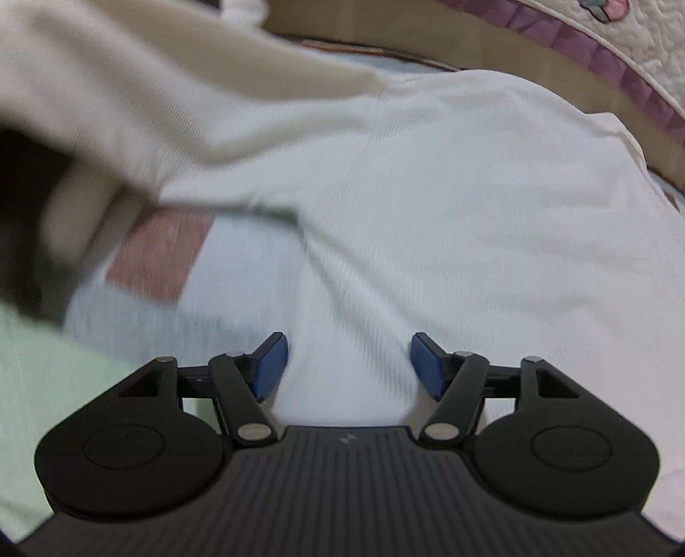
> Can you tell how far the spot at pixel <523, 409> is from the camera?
around 62 mm
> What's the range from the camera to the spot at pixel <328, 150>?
around 240 mm
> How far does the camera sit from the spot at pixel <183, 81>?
around 175 mm
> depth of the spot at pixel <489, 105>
around 263 mm
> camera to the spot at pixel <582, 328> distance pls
around 176 mm
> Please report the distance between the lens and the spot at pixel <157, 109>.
around 172 mm
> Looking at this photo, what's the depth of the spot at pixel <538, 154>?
around 245 mm
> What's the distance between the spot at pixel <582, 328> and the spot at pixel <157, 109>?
around 334 mm
